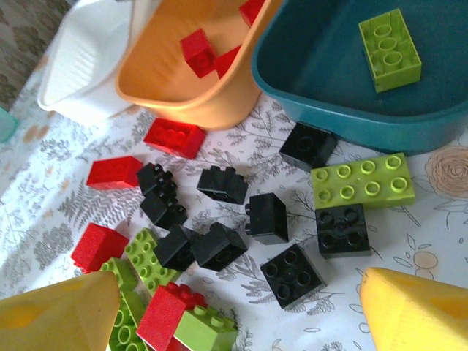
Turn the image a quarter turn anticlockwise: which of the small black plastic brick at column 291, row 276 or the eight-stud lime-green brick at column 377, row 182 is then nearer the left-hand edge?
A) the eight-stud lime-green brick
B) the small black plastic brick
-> A
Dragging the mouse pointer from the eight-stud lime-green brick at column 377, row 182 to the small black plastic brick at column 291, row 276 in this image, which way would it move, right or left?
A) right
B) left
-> B
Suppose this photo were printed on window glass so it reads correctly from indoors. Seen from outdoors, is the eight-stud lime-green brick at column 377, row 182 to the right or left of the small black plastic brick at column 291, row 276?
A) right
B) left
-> B
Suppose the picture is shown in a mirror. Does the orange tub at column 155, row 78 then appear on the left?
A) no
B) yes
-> A
